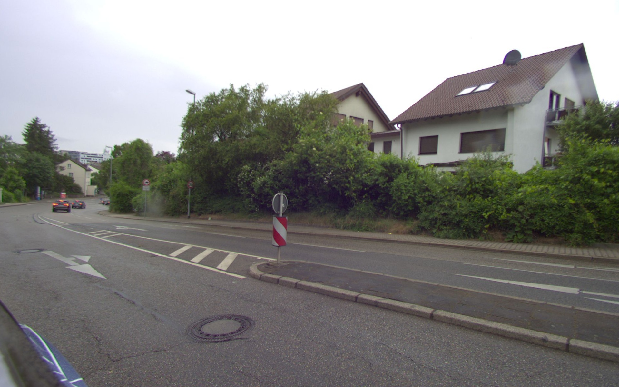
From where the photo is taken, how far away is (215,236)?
14.5m

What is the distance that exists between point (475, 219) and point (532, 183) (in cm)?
241

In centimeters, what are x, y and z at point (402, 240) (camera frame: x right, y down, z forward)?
(378, 182, 1246)

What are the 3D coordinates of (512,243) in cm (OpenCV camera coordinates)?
(733, 175, 1135)

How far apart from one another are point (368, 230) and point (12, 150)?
9261cm

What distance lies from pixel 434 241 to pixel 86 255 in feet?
37.5

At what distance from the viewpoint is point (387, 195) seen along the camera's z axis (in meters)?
16.1

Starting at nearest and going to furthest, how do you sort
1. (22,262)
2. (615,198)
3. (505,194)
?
1. (22,262)
2. (615,198)
3. (505,194)

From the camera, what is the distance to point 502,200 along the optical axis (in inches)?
479

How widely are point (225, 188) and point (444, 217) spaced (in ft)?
53.6

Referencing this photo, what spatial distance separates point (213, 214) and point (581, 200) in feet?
72.2

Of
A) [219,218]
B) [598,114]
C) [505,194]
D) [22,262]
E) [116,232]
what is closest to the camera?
[22,262]

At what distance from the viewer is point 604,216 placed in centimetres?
1030

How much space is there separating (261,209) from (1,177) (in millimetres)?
87811

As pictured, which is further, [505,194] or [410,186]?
[410,186]

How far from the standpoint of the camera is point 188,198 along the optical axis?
86.2 ft

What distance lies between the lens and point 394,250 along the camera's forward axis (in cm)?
1035

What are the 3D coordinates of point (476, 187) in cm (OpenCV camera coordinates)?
(683, -19, 1279)

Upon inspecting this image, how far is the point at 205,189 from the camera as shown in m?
26.6

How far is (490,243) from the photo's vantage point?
37.9 feet

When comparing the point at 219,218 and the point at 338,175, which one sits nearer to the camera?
the point at 338,175

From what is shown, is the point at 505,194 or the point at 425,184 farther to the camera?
the point at 425,184

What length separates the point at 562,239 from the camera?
10.8 meters
